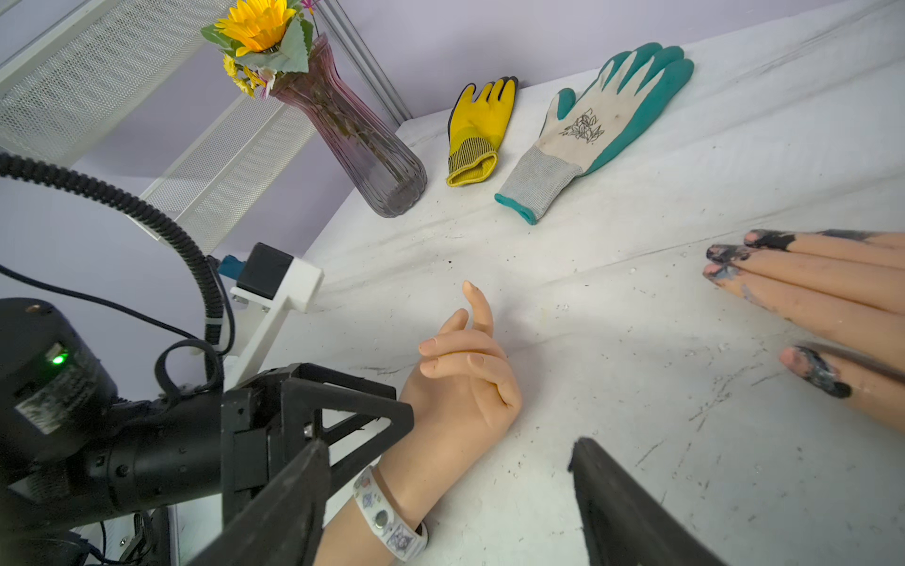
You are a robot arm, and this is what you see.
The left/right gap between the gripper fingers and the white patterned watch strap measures 3 cm left.
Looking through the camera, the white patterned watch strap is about 19 cm away.
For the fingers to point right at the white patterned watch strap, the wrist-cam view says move down.
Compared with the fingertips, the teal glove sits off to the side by 15 cm right.
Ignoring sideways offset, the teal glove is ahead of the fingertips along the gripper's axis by 30 cm.
